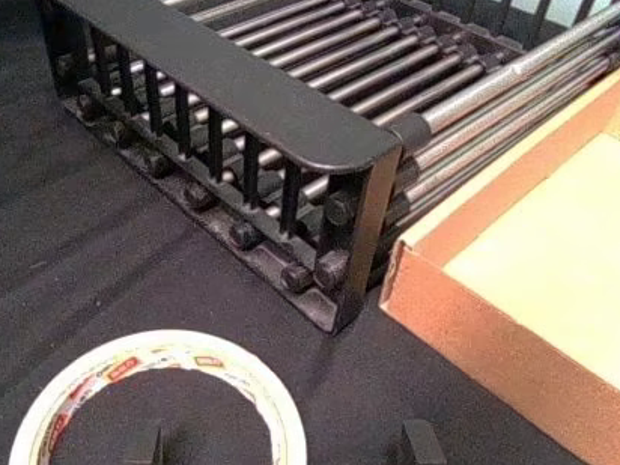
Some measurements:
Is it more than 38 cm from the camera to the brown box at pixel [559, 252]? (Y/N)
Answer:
N
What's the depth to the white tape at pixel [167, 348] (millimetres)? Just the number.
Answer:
211
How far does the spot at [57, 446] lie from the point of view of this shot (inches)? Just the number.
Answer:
7.4
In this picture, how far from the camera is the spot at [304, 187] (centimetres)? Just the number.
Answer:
27.7
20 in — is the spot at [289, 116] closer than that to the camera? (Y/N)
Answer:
Y
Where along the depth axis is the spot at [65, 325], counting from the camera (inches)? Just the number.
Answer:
8.8
